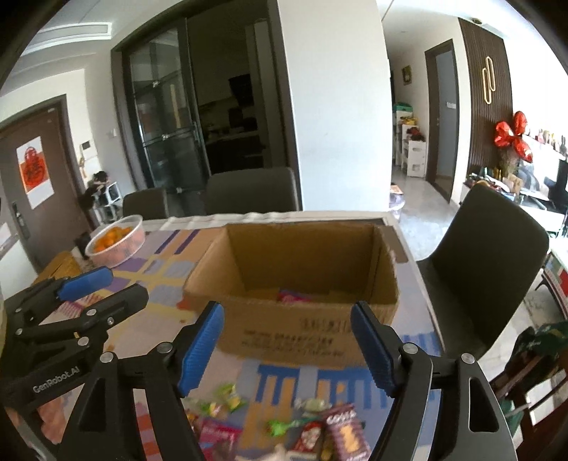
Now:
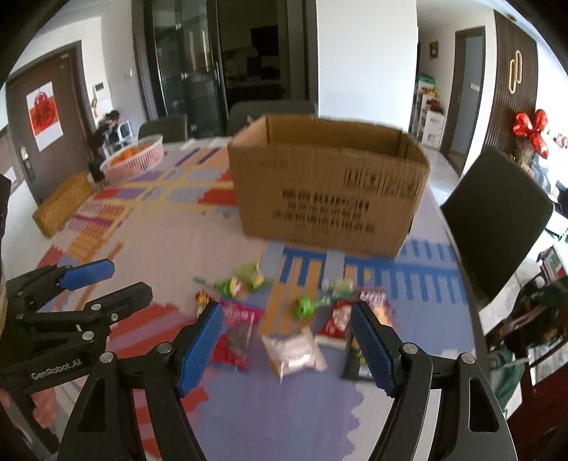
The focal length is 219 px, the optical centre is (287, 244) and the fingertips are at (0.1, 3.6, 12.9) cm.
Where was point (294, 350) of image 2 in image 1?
out of view
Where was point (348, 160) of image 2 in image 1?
[303, 314]
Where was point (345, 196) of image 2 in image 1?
[307, 336]
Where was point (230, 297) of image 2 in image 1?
[211, 418]
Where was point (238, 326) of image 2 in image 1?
[221, 443]
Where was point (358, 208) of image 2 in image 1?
[321, 343]
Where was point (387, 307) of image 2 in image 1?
[355, 424]
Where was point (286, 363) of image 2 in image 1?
out of view
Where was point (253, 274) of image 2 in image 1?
[230, 397]
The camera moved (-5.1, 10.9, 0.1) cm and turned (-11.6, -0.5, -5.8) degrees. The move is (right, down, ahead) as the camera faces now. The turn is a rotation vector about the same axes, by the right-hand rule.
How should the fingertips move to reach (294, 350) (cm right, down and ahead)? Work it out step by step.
Same point in image 1: out of view, so can't triangulate
Depth by eye ~ 18.3 cm
Right of the camera ~ 0.7 cm
Down from the camera ~ 9.6 cm
Offset = (right, down, depth) - fingertips = (0.7, 9.6, 18.3) - (0.1, 3.6, 12.9) = (0.6, 6.0, 5.4) cm
Would the fingertips close on that exact spot? no
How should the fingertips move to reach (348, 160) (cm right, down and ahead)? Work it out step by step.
Same point in image 1: (303, 314)
Lens distortion: too large to triangulate
Depth by eye ~ 20.3 cm
Right of the camera ~ 6.1 cm
Down from the camera ~ -8.5 cm
Offset = (right, down, depth) - fingertips = (6.1, -8.5, 20.3) - (0.1, 3.6, 12.9) = (6.0, -12.1, 7.4) cm
Would the fingertips close on that exact spot? no
